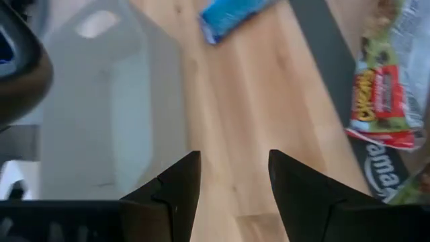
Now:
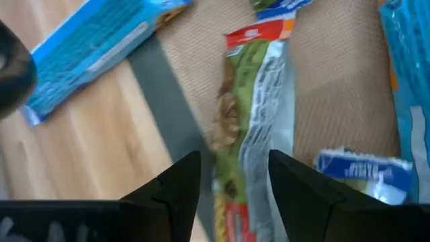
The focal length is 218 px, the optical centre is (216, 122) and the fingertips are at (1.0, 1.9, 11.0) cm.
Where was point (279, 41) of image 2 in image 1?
out of view
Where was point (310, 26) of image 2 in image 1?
out of view
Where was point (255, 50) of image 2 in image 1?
out of view
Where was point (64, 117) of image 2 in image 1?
[231, 40]
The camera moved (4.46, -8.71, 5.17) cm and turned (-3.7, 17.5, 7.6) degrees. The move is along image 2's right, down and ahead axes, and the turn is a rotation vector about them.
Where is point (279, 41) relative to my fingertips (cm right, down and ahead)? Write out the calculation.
Match in image 1: out of view, so can't triangulate
Estimated depth: about 10.3 cm
Right of the camera = (x - centre x) * depth / focal length = (279 - 216) * 10.3 / 218 = 3.0 cm
Down from the camera = (y - centre y) * depth / focal length = (41 - 122) * 10.3 / 218 = -3.8 cm
From the fingertips = (right, down, depth) - fingertips = (3.0, -3.8, 10.3) - (1.0, 1.9, 11.0) = (2.0, -5.7, -0.7) cm
Would the fingertips close on that exact spot? no
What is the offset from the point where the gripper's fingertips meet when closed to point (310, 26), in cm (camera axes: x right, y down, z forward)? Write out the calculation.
Match in image 1: out of view, so can't triangulate
Estimated depth: about 11.4 cm
Right of the camera = (x - centre x) * depth / focal length = (310 - 216) * 11.4 / 218 = 4.9 cm
Down from the camera = (y - centre y) * depth / focal length = (26 - 122) * 11.4 / 218 = -5.0 cm
From the fingertips = (right, down, depth) - fingertips = (4.9, -5.0, 11.4) - (1.0, 1.9, 11.0) = (3.9, -6.9, 0.4) cm
Would the fingertips close on that exact spot? no
